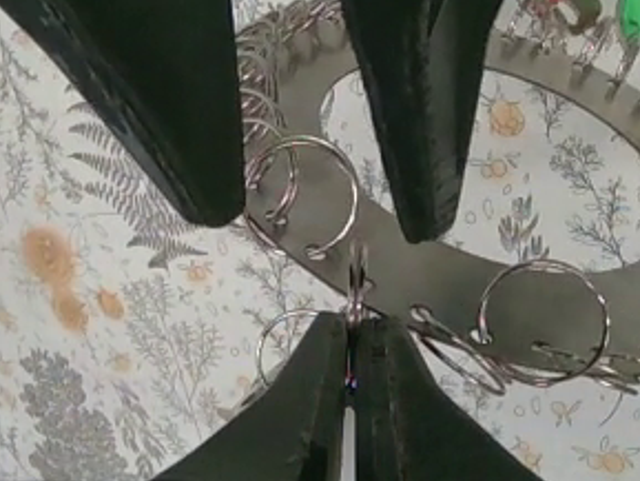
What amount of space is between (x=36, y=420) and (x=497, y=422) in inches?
14.47

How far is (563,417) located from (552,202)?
0.125m

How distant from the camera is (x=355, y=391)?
106mm

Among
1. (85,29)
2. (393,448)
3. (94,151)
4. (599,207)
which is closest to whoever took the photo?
(393,448)

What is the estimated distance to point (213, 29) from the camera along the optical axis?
134 millimetres

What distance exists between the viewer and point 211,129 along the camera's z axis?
135 millimetres

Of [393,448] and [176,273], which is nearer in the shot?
[393,448]

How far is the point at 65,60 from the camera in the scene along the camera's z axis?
0.113 meters

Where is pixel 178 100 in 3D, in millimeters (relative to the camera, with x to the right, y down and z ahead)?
(-20, -20, 126)

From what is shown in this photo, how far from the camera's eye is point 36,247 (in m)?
0.598

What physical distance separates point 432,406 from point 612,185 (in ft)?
1.104

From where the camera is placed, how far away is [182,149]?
0.421 feet

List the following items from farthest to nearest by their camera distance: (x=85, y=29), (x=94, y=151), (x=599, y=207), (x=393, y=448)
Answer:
(x=94, y=151)
(x=599, y=207)
(x=85, y=29)
(x=393, y=448)

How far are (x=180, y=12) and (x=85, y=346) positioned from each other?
20.52 inches

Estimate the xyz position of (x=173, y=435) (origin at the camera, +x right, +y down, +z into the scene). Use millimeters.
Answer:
(-101, 135, 610)

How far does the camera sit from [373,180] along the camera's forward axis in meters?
0.469

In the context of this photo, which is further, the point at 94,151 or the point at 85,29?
the point at 94,151

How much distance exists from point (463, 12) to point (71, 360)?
1.829 feet

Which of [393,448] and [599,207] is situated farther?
[599,207]

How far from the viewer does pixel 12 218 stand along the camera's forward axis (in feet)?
1.959

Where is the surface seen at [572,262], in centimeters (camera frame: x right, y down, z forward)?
(12.8, 1.1, 43.2)

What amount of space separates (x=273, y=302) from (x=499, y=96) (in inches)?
7.58

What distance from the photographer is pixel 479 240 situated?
447mm
